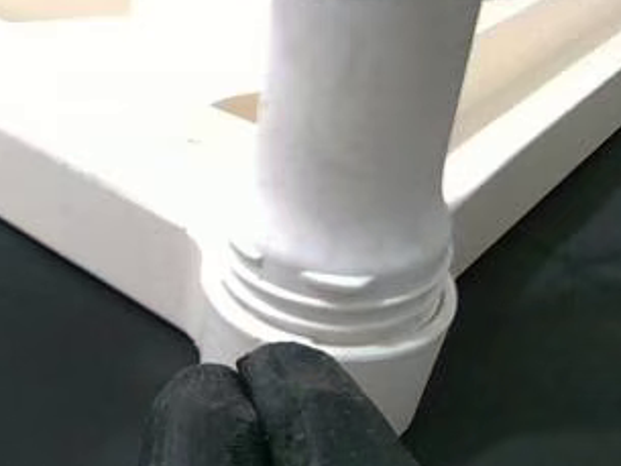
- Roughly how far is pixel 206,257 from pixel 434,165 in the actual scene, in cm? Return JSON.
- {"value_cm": 5.1}
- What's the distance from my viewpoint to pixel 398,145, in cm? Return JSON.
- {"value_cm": 14.1}
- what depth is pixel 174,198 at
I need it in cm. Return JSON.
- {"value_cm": 19.1}
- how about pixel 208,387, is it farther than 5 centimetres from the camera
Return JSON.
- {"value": true}
